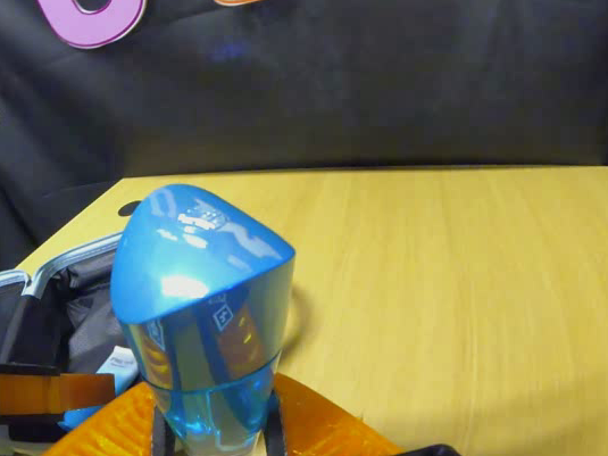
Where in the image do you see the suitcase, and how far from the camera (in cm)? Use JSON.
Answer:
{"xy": [56, 299], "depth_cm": 36.9}

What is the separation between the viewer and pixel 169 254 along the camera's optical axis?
0.215 ft

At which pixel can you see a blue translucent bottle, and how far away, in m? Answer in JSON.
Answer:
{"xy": [202, 287], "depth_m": 0.061}

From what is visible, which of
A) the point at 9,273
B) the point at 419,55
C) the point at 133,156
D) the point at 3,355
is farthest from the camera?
the point at 133,156

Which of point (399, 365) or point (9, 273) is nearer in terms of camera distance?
point (399, 365)

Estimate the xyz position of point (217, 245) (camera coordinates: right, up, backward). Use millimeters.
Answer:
(-16, -4, -68)

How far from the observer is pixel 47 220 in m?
0.89

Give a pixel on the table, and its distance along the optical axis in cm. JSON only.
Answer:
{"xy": [486, 311], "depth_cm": 34.3}

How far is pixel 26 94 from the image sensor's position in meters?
0.64

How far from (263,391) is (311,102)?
1.822 ft

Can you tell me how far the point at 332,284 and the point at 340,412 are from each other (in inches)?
12.07

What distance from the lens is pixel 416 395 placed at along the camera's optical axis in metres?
0.28

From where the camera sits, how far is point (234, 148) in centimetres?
65.3

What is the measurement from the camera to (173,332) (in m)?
0.06

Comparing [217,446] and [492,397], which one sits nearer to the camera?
[217,446]

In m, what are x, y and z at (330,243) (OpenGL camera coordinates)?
(0.035, -0.023, -0.479)

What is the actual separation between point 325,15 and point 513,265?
1.522 ft

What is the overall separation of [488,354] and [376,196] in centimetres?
32.6

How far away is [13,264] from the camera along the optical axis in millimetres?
915

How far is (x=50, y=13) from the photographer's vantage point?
0.50m
